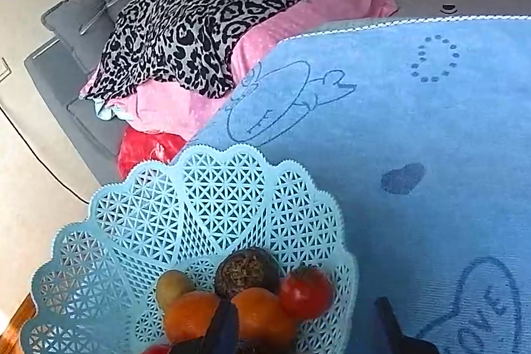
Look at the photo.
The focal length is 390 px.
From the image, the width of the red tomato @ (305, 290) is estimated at 27 mm.
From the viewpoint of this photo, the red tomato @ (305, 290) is 191 mm away.
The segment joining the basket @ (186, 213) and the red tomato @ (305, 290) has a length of 130 mm.
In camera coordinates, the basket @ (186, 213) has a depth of 280 mm.
